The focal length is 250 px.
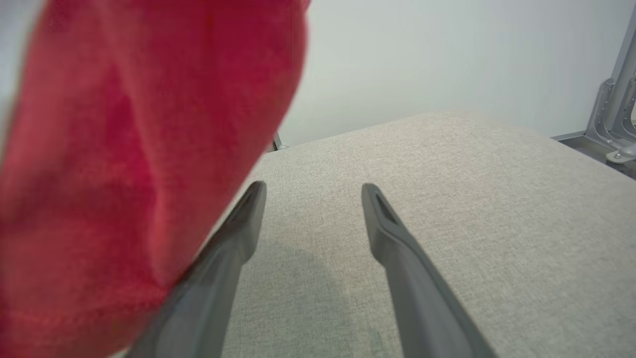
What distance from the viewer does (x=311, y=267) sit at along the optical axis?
21.0 cm

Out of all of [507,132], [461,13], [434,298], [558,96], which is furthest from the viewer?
[558,96]

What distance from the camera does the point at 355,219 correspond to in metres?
0.24

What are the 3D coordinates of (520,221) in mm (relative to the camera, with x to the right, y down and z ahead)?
(174, 37, 202)

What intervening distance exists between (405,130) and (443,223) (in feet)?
0.69

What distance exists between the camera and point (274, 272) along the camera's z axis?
0.699 feet

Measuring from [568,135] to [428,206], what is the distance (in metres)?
0.85

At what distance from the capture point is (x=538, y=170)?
0.25 meters

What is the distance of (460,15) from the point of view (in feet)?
1.87

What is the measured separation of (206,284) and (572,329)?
0.21 metres

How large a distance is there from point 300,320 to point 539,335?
0.15 meters

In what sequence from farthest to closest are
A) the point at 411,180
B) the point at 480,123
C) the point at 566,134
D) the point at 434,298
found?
the point at 566,134
the point at 480,123
the point at 411,180
the point at 434,298

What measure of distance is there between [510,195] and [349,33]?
52.6cm

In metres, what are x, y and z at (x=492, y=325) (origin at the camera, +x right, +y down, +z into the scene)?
(0.112, 0.095, 0.150)

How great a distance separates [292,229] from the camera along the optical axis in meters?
0.25

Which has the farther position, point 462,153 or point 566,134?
point 566,134

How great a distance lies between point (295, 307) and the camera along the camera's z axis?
186mm

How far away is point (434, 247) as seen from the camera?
0.658 feet

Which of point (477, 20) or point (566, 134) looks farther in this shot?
point (566, 134)

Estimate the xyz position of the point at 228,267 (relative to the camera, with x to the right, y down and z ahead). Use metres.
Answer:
(-0.025, 0.025, 0.068)

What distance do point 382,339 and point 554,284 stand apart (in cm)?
12.5

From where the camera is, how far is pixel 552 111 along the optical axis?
2.302 feet

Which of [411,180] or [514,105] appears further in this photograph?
[514,105]
